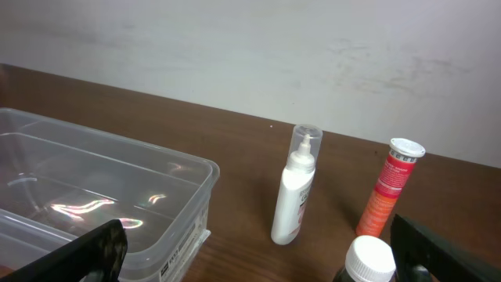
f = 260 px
- After a horizontal flip of this photo, the gripper would be on which side of the white cap at <369, 265>: left or right?
- Right
- In a 1x2 grid whose cells are indexed by increasing x, which cell contains the white cap at <369, 265>, column 0 or column 1?
- Column 1
- In the OpenGL convention, where the camera looks down the negative z axis, which object has a z value nearer to zero, the white cap at <369, 265> or the white bottle at <298, 172>?
- The white cap
- Adding atmospheric haze in post, where far objects fade toward gray, which of the white bottle at <298, 172> or the white cap at <369, 265> would keep more of its original color?
- The white cap
